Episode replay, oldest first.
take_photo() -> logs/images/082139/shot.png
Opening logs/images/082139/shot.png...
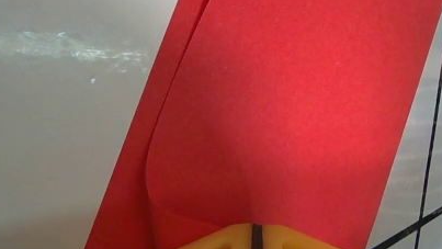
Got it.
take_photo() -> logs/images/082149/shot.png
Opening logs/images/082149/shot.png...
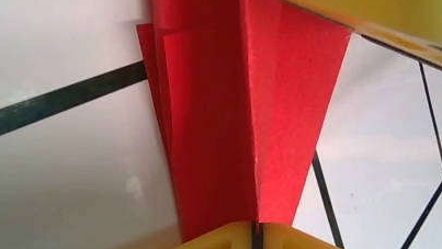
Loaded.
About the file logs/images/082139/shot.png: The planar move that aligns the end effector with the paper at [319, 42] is 15 millimeters to the right and 35 millimeters up.
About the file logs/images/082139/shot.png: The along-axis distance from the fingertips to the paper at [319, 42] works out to 32 millimeters.
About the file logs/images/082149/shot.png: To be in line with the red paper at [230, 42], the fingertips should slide 6 millimeters to the left.
